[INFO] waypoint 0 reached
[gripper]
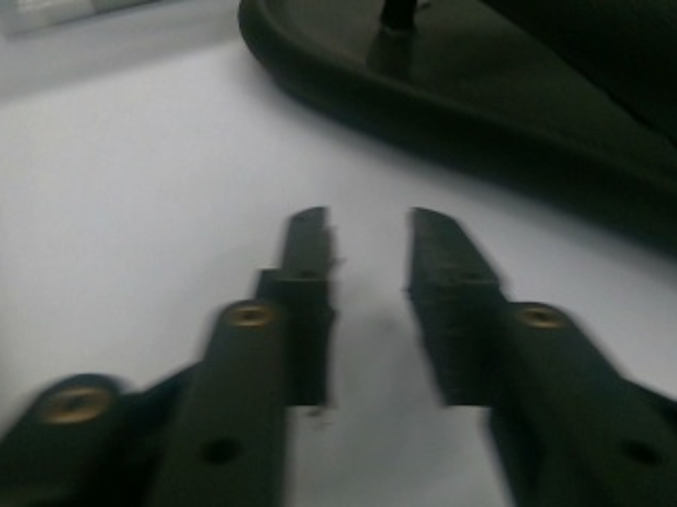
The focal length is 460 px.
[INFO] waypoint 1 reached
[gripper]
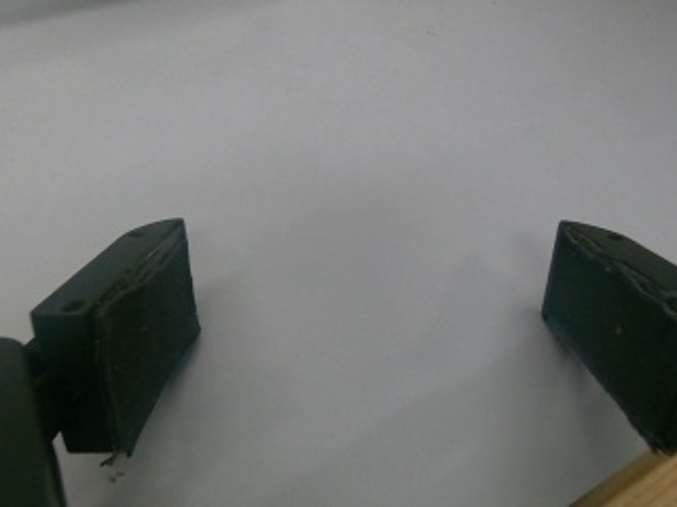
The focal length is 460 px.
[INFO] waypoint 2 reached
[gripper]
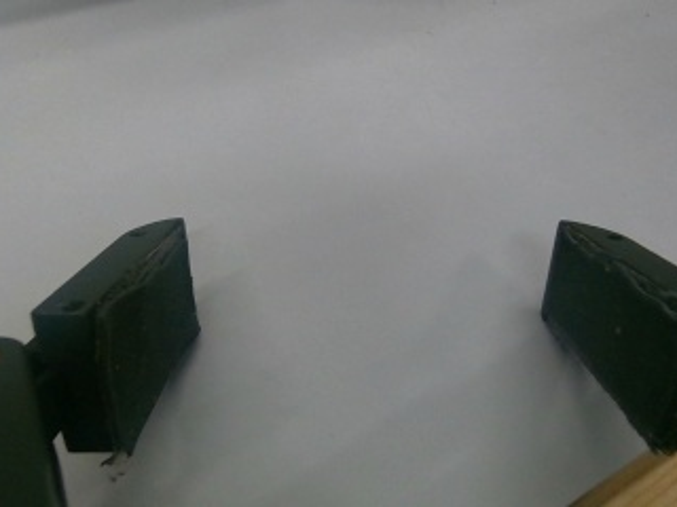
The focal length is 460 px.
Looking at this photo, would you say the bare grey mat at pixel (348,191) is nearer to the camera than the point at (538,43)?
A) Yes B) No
A) Yes
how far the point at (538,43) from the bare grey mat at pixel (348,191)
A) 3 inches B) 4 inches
B) 4 inches
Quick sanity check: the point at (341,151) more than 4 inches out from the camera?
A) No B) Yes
B) Yes
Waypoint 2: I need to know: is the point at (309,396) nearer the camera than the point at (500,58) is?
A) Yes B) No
A) Yes
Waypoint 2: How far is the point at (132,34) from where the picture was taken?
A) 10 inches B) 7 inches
B) 7 inches
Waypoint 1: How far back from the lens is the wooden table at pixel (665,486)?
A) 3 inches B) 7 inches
A) 3 inches
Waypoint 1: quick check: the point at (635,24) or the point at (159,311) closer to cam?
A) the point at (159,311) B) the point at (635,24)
A) the point at (159,311)
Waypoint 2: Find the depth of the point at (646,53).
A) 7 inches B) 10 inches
A) 7 inches
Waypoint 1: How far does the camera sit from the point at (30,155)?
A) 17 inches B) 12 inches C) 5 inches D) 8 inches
C) 5 inches
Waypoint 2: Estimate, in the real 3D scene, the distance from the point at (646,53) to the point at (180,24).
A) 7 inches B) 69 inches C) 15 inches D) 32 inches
A) 7 inches
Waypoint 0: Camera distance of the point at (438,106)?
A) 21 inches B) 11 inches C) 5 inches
C) 5 inches
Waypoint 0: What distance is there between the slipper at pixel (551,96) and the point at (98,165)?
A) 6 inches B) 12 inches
A) 6 inches
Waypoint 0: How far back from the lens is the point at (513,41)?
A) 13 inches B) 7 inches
B) 7 inches
